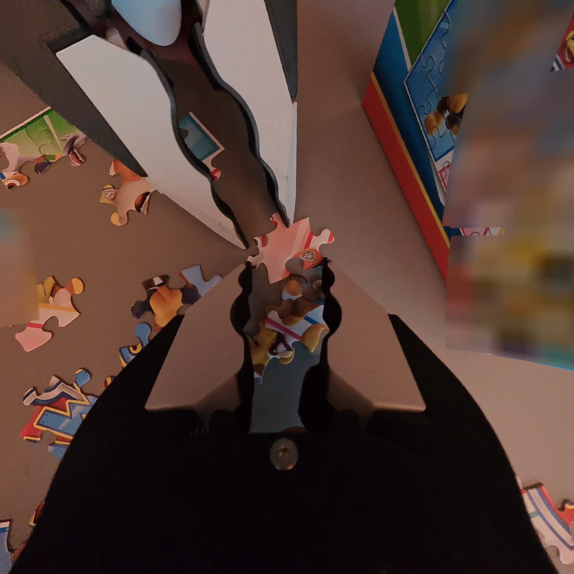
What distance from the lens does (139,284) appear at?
155 mm

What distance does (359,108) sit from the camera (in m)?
0.167

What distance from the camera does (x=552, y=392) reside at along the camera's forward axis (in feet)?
0.472

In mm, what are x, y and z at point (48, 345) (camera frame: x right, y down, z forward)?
(-149, 37, 151)

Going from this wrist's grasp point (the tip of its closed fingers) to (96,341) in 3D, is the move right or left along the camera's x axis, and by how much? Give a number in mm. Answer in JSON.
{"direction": "left", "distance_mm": 120}

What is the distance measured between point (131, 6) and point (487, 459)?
0.579 ft

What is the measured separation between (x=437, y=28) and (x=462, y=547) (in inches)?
6.32

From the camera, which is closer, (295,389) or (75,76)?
(75,76)

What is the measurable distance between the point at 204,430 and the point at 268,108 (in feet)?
0.399

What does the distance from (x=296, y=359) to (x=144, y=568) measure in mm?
115

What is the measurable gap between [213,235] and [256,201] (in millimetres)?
36

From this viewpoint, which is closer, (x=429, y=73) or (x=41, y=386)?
(x=429, y=73)

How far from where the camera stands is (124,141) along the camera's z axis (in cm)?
9.4

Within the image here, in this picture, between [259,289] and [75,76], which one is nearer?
[75,76]

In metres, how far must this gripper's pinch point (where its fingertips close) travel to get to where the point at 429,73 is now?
0.112

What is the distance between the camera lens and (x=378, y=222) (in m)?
0.158

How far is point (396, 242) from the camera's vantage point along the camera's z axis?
156mm

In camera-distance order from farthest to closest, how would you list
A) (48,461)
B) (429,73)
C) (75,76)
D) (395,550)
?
(48,461), (429,73), (75,76), (395,550)

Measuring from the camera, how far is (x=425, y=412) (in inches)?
2.41

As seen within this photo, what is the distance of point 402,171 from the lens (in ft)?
0.491

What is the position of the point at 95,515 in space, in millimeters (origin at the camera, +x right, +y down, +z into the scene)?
(-33, 39, 41)

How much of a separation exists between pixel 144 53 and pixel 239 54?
0.106ft

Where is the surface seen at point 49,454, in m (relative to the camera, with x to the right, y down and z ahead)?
(-0.141, 0.099, 0.143)

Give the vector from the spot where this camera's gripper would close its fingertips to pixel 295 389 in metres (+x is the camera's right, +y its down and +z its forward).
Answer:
(0.005, 0.077, -0.006)

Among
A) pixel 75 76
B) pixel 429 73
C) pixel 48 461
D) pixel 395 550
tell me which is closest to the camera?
pixel 395 550

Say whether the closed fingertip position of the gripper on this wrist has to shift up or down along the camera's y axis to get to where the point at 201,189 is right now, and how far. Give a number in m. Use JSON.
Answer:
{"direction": "up", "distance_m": 0.031}

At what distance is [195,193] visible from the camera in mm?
114
